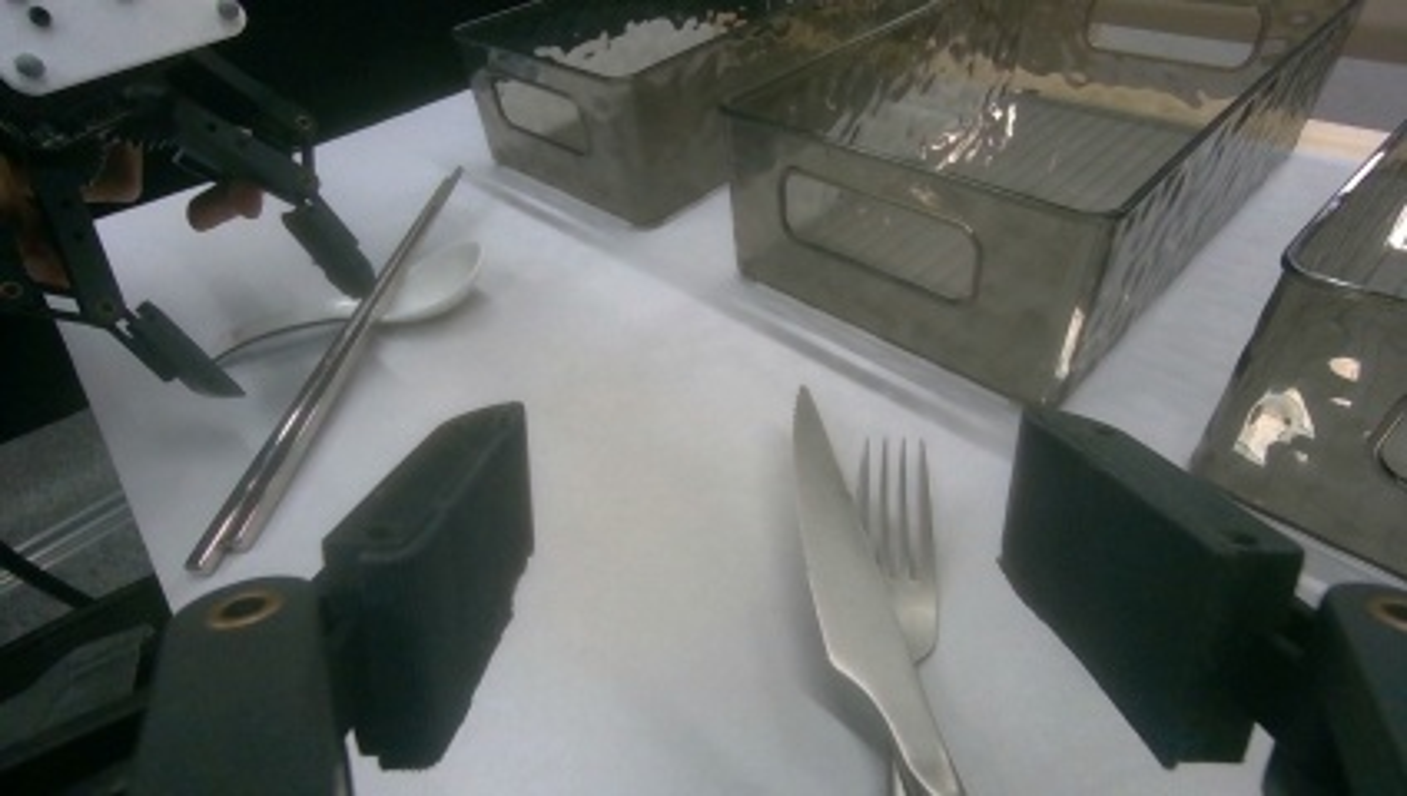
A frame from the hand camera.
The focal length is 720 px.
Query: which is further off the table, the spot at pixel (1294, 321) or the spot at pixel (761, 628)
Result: the spot at pixel (1294, 321)
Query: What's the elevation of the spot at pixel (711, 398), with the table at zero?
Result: 0.0 cm
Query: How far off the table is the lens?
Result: 18.3 cm
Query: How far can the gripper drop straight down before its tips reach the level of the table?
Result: 10.1 cm
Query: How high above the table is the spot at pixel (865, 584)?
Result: 1.5 cm
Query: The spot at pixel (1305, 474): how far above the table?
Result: 2.2 cm
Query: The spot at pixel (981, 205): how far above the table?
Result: 7.1 cm
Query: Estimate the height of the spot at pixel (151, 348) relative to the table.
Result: 4.9 cm
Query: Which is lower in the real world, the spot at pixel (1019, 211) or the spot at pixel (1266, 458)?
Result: the spot at pixel (1266, 458)
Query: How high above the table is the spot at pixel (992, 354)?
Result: 1.8 cm
